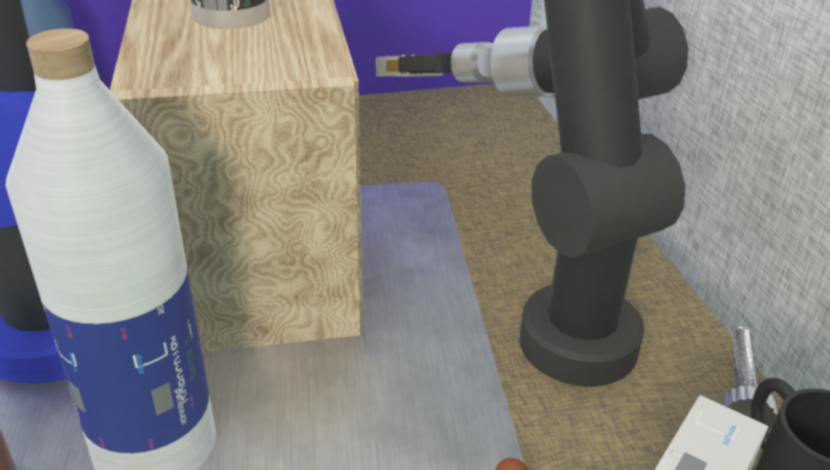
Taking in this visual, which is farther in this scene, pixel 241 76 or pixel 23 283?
pixel 23 283

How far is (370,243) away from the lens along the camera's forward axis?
81.4 centimetres

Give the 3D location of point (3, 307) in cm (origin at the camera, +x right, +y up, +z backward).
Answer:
(-32.1, -5.7, -64.2)

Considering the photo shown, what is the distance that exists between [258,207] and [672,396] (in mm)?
358

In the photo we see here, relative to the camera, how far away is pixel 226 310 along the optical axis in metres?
0.663

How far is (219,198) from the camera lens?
23.70 inches

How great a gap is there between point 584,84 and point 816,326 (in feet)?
1.174

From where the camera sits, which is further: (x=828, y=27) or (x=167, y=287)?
(x=828, y=27)

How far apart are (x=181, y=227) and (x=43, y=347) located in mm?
148

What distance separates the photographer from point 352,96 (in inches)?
22.63

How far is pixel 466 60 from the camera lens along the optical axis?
74.9 cm

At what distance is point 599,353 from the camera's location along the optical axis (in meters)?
0.644

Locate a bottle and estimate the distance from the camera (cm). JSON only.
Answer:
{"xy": [110, 265], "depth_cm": 46.0}

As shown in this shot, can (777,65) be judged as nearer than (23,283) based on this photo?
No

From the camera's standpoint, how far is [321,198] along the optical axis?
2.029 ft

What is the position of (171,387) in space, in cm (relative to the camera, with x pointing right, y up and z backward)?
(-15.7, -9.8, -53.2)

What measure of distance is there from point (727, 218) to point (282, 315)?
18.90 inches

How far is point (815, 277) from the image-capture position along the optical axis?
739 millimetres
